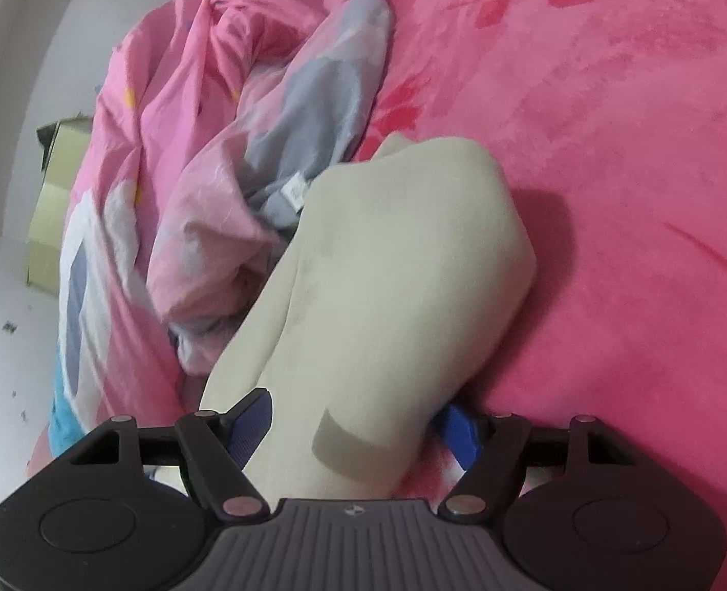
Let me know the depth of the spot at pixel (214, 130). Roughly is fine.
54 centimeters
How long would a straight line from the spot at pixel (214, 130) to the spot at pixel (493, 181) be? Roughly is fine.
55 centimeters
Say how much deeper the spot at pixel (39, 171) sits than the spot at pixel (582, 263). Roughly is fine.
158 centimeters
